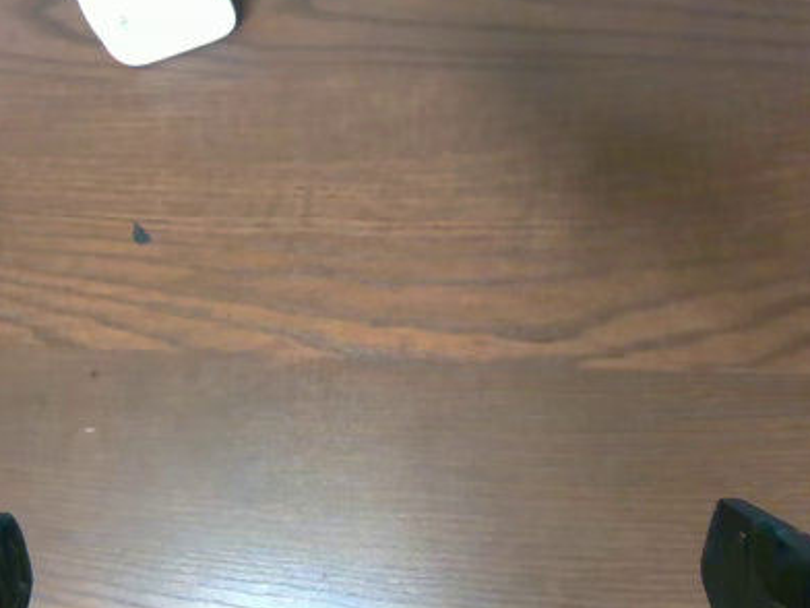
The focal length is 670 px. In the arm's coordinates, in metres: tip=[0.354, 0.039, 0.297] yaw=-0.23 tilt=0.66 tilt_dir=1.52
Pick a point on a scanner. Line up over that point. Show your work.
Scanner: at (147, 1)
Going straight down, the gripper lands at: (426, 496)
Offset right in the picture ≈ -0.165 m
Offset up in the picture ≈ 0.296 m
Picture right, in the arm's axes = (cos(yaw), sin(yaw)) = (cos(-0.23), sin(-0.23)) = (0.974, -0.228)
Picture up, in the arm's axes = (-sin(yaw), cos(yaw)) = (0.228, 0.974)
Move = offset right × picture right + offset up × picture up = -0.165 × (0.974, -0.228) + 0.296 × (0.228, 0.974) = (-0.093, 0.326) m
New position = tip + move = (0.354, 0.039) + (-0.093, 0.326) = (0.261, 0.365) m
Distance to move = √((-0.093)² + 0.326²) = 0.339 m
Lined up already (within 0.02 m)? 0.339 ≥ 0.02, so no
